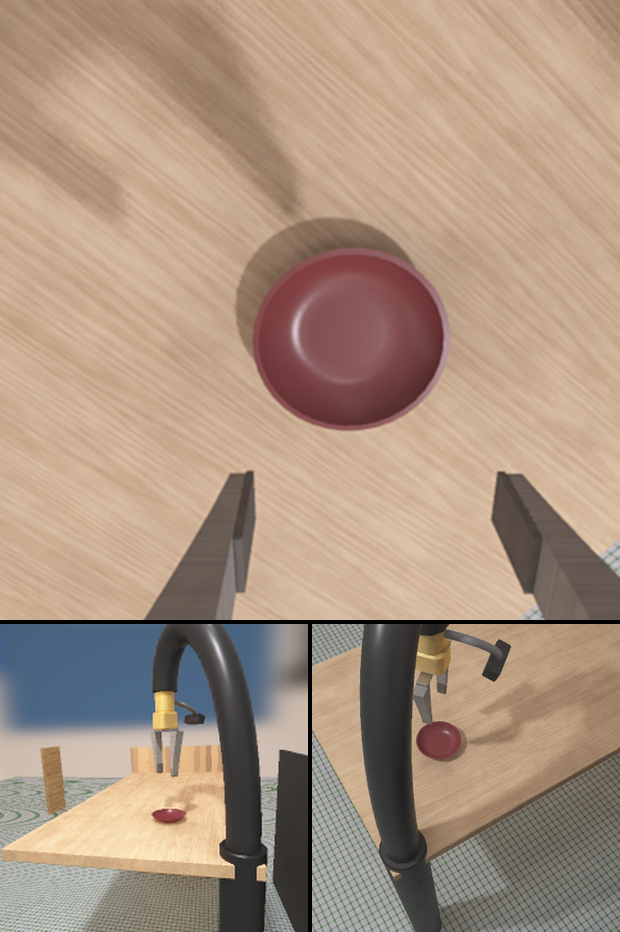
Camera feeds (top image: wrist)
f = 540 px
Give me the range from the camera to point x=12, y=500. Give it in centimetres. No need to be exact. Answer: 32 cm
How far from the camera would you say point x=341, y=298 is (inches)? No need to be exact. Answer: 11 in
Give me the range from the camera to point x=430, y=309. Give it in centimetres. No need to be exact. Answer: 26 cm
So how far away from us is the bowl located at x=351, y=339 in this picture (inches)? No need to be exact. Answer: 11 in
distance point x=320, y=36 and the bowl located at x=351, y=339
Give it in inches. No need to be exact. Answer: 6 in
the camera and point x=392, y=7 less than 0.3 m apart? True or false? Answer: true
